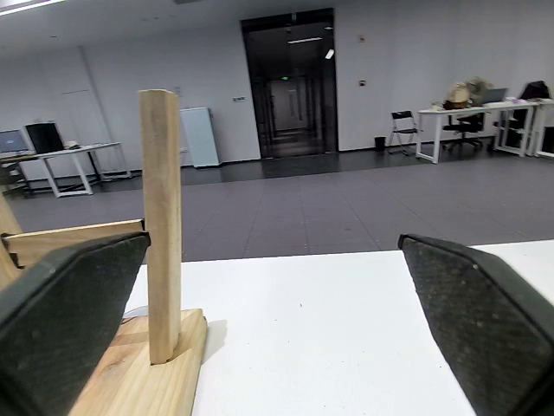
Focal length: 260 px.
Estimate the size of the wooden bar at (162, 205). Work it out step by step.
Actual span ~ 21.9 cm
Opposite edges: (158, 90), (169, 360)
Span in pixels = sqrt((169 - 158)**2 + (360 - 90)**2) = 270 px
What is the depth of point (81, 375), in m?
0.063
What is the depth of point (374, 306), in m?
0.291
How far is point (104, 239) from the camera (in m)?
0.077
